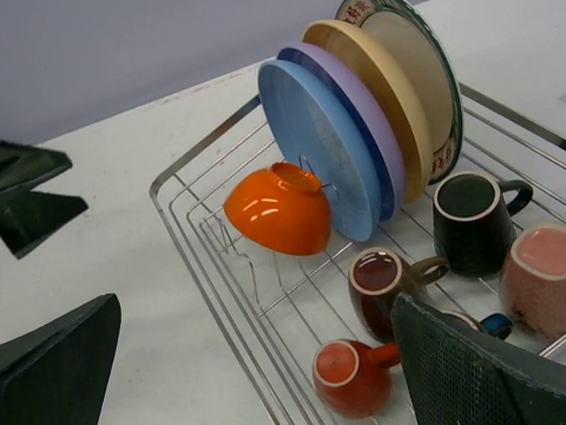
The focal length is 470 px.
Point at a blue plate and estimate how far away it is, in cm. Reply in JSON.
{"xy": [316, 136], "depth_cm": 49.4}
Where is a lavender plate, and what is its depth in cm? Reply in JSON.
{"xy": [322, 63], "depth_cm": 37.7}
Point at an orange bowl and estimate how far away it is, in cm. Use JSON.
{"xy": [277, 207], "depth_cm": 43.9}
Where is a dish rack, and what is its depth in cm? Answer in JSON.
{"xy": [277, 305], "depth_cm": 51.9}
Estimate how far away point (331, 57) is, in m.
0.384
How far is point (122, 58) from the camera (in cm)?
84.6
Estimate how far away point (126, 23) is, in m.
0.782
